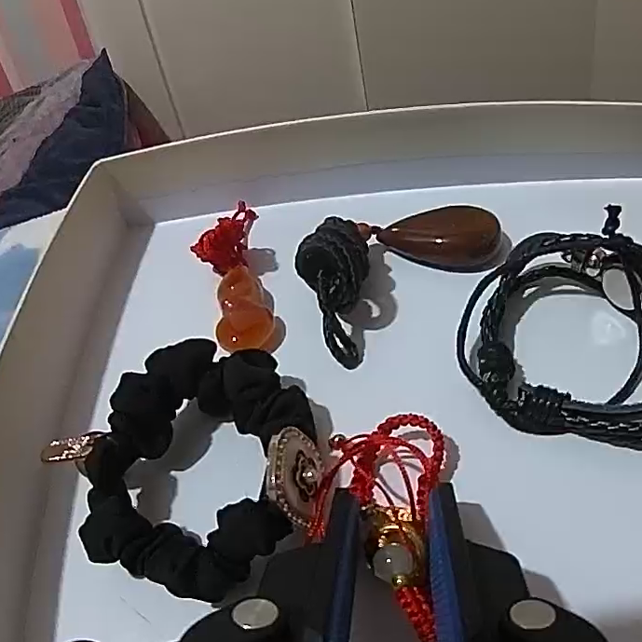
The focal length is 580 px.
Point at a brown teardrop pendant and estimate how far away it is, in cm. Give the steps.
Position in the image: (439, 236)
Edge pixels: (375, 237), (500, 237)
Apparent size = 500 - 375 = 125 px
Physical size ~ 4.0 cm
Distance = focal length * physical size / apparent size = 580 * 4.0 / 125 = 18.6 cm
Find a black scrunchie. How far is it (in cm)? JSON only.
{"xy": [169, 553], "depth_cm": 11.6}
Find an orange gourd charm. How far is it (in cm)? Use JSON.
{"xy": [247, 321], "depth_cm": 16.5}
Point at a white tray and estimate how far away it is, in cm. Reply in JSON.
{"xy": [484, 120], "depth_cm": 18.4}
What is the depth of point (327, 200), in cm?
20.4
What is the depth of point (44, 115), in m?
0.84
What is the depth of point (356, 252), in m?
0.17
